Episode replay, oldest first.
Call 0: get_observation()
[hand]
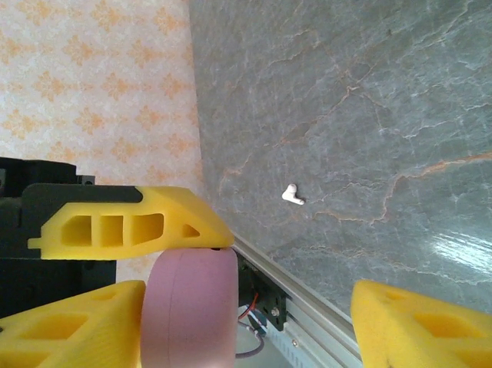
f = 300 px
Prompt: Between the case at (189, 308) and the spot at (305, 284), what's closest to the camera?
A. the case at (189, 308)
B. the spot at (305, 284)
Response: A

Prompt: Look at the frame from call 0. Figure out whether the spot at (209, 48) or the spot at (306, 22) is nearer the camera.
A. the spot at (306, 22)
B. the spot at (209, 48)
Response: A

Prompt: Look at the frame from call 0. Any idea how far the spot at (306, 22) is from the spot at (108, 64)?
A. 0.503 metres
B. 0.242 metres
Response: A

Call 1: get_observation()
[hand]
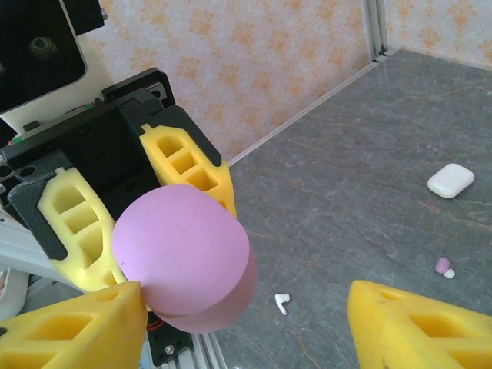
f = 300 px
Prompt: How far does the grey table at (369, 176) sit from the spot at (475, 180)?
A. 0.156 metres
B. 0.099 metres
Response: A

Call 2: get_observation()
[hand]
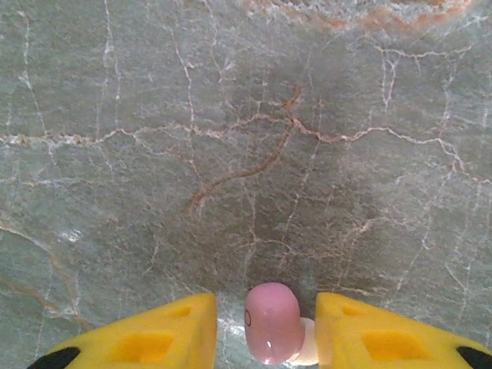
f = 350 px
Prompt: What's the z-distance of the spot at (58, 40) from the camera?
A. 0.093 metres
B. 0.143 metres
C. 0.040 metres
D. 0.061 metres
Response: A

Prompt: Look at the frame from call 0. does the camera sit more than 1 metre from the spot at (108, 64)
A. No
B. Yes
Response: A

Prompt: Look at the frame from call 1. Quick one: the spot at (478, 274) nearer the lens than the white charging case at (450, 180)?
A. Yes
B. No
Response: A

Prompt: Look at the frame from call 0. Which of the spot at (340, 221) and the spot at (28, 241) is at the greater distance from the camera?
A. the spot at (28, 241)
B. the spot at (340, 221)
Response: B

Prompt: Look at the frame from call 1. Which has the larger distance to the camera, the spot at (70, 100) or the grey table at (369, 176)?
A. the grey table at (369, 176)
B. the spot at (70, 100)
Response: A

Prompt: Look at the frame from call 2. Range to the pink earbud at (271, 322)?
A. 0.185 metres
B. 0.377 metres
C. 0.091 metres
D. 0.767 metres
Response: C

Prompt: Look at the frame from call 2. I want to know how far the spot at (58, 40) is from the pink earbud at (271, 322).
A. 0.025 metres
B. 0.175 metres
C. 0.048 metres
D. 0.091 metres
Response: D

